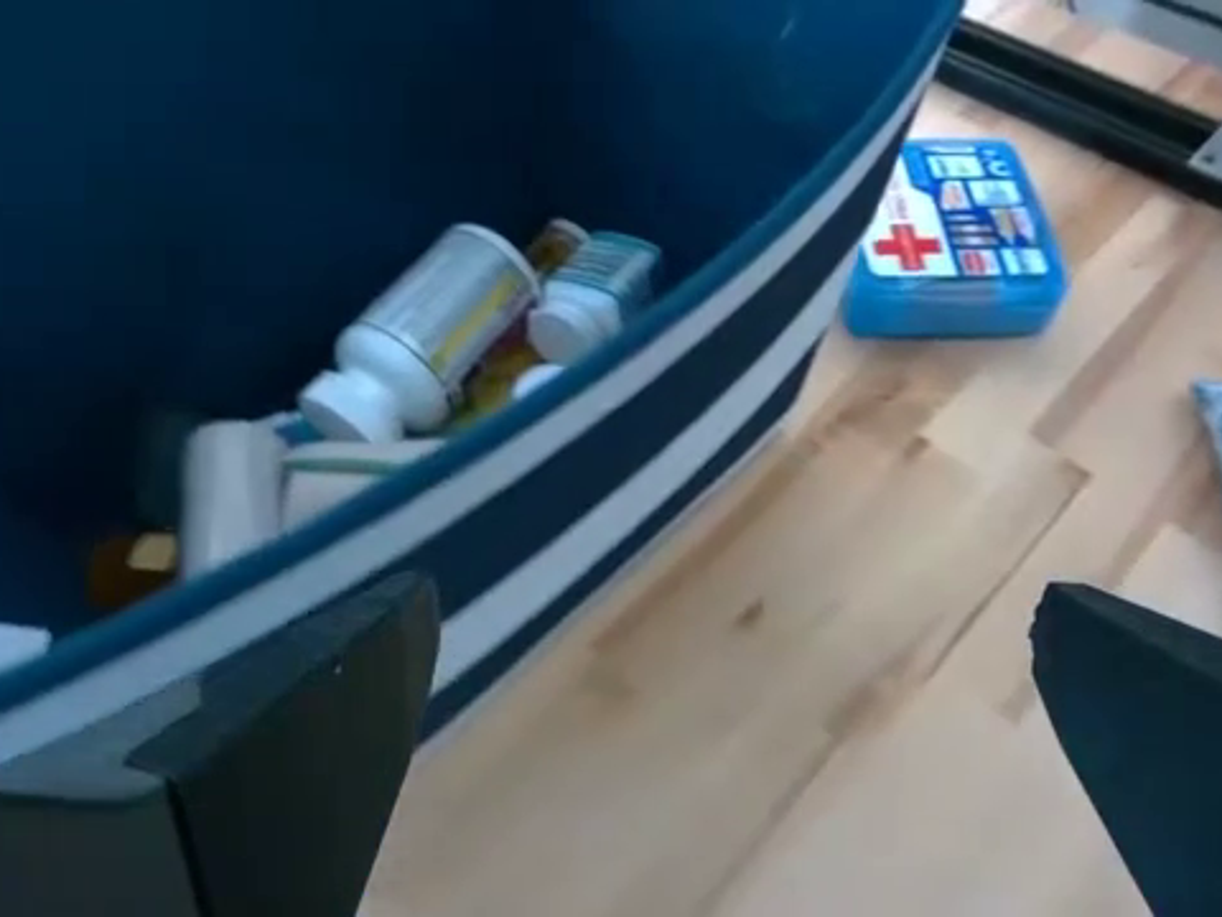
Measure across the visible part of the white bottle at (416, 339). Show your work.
True span ≈ 5.6 cm
Edge pixels: (371, 306), (463, 374)
Span in the image = √((463 - 371)² + (374 - 306)²) = 114 px
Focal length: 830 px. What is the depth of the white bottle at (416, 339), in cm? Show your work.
Distance = focal length × true span / span in the image = 830 × 5.6 / 114 = 40.8 cm
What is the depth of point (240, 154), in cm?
38.5
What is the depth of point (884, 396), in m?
0.498
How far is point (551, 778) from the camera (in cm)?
37.5
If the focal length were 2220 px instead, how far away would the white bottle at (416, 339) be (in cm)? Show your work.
Distance = focal length × true span / span in the image = 2220 × 5.6 / 114 = 109.1 cm
